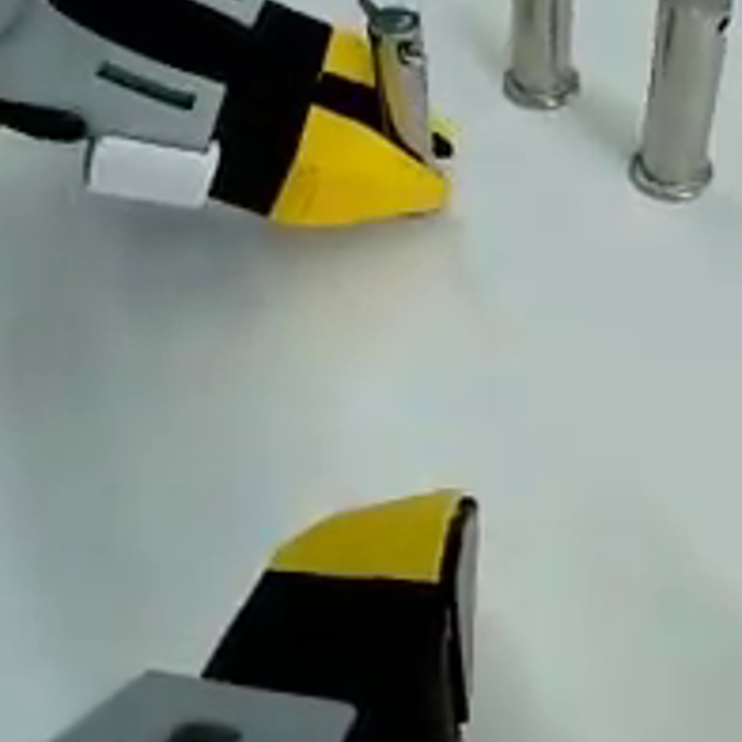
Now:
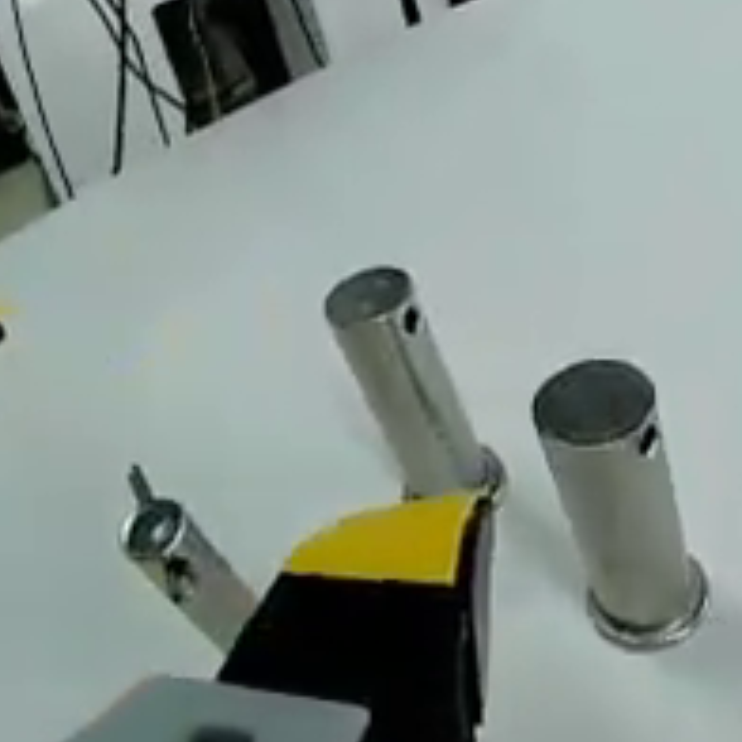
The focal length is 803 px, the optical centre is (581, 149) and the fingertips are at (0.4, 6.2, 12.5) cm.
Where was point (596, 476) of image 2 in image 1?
[684, 42]
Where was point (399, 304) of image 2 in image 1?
out of view
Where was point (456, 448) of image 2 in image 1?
[560, 50]
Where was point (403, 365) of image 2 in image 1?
out of view
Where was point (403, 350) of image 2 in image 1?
out of view
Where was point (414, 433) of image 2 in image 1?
[535, 35]
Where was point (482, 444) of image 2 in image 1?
[563, 67]
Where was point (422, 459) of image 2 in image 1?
[530, 56]
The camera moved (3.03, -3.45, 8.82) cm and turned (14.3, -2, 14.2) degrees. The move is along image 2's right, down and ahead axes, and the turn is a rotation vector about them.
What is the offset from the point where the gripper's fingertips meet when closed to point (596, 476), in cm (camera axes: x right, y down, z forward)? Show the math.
Same point in image 1: (684, 42)
Lens distortion: too large to triangulate
Depth by eye ≈ 11.8 cm
Right of the camera ≈ 0.2 cm
Down from the camera ≈ 5.1 cm
From the fingertips = (right, down, depth) - fingertips = (0.2, 5.1, 11.8) - (0.4, 6.2, 12.5) = (-0.2, -1.1, -0.7) cm
Would the fingertips close on that exact spot? maybe
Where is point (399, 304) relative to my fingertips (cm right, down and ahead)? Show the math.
Same point in image 1: out of view, so can't triangulate
Depth by eye ≈ 15.5 cm
Right of the camera = (x - centre x) * depth / focal length = (399 - 581) * 15.5 / 803 = -3.5 cm
Down from the camera = (y - centre y) * depth / focal length = (304 - 149) * 15.5 / 803 = 3.0 cm
From the fingertips = (right, down, depth) - fingertips = (-3.5, 3.0, 15.5) - (0.4, 6.2, 12.5) = (-3.9, -3.2, 3.0) cm
Would the fingertips close on that exact spot? no
